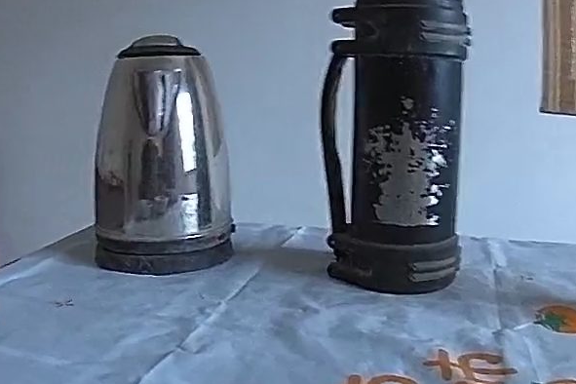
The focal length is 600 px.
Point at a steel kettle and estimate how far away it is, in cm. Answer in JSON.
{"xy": [164, 186], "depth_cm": 61.1}
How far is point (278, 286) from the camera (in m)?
0.582
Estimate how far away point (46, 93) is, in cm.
210.7
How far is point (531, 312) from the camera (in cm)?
51.6
